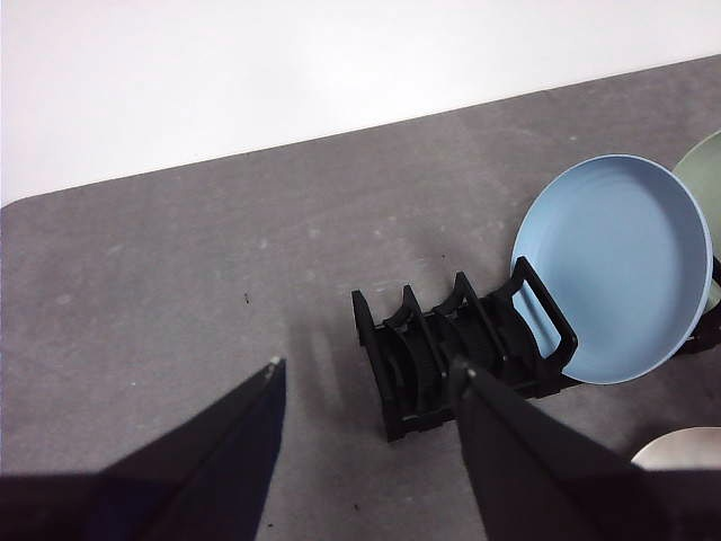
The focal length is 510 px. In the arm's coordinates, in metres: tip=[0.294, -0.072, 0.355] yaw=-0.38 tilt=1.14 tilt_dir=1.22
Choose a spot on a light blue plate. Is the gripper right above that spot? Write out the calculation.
Light blue plate: at (614, 265)
Where the gripper would land: below the picture
Offset right in the picture ≈ 0.209 m
Offset up in the picture ≈ 0.269 m
Picture right, in the arm's axes = (cos(yaw), sin(yaw)) = (cos(-0.38), sin(-0.38)) = (0.929, -0.371)
Picture up, in the arm's axes = (-sin(yaw), cos(yaw)) = (0.371, 0.929)
Move = offset right × picture right + offset up × picture up = 0.209 × (0.929, -0.371) + 0.269 × (0.371, 0.929) = (0.294, 0.172) m
Target = tip + move = (0.294, -0.072) + (0.294, 0.172) = (0.588, 0.100) m
Length of the move = √(0.294² + 0.172²) = 0.341 m
Lined up (within 0.02 m)? 0.341 ≥ 0.02, so no
